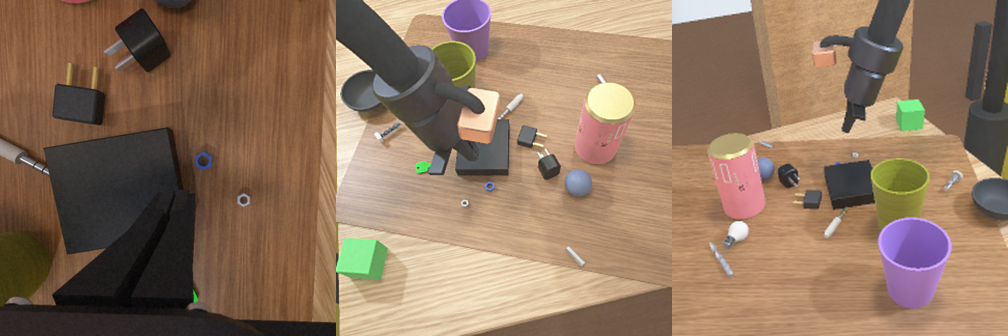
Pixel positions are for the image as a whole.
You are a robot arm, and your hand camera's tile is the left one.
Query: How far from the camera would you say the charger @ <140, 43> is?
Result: Roughly 6.3 inches
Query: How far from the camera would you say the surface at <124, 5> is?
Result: Roughly 7.7 inches
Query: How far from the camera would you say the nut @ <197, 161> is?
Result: Roughly 7.4 inches
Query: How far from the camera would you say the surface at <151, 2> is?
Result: Roughly 7.5 inches
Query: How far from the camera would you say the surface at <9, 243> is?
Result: Roughly 8.0 inches
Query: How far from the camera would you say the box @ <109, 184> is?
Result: Roughly 7.3 inches
